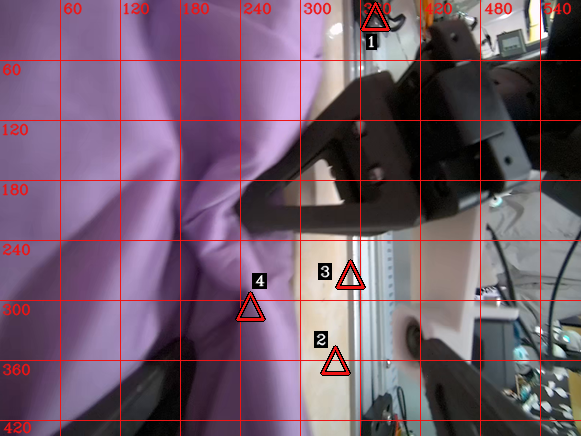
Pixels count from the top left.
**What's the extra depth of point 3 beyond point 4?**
14.0 centimetres

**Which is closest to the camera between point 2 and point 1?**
point 2

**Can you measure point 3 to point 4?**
15.9 centimetres

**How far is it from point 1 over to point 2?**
37.1 centimetres

